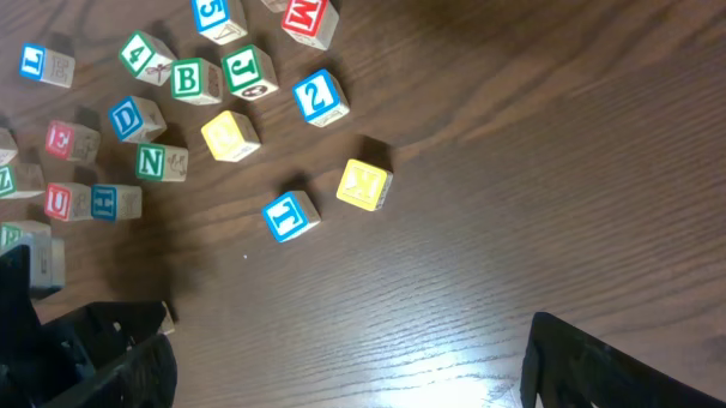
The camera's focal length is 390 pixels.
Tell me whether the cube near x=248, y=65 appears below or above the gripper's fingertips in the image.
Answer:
The cube near x=248, y=65 appears above the gripper's fingertips in the image.
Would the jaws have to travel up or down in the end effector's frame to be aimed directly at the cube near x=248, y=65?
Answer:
Shift up.
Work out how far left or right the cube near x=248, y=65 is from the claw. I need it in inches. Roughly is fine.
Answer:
Best guess: 3 inches to the left.
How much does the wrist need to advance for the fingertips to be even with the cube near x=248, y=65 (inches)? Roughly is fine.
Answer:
10 inches or so.
